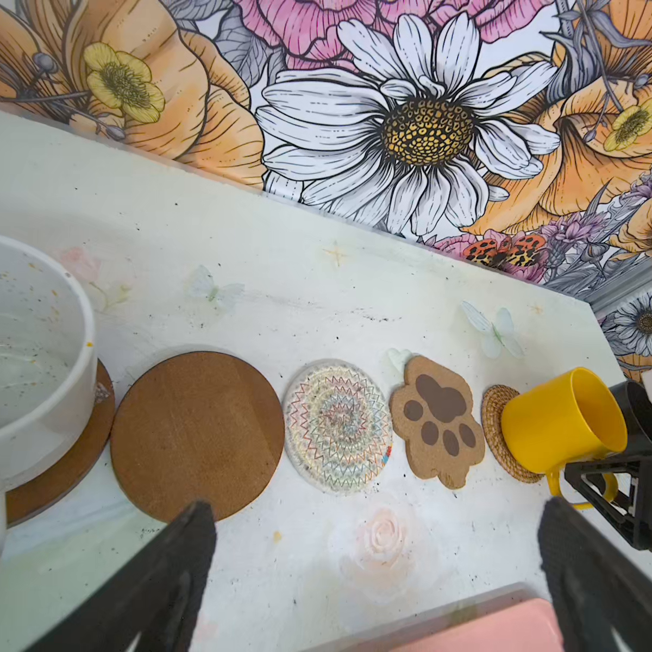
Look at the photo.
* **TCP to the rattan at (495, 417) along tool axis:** 26.8 centimetres
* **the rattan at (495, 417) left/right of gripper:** right
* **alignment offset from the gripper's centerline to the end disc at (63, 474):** left 17.4 centimetres, down 7.8 centimetres
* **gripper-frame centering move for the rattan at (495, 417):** right 13.9 centimetres, down 20.4 centimetres
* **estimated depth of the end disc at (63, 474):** 20.4 centimetres
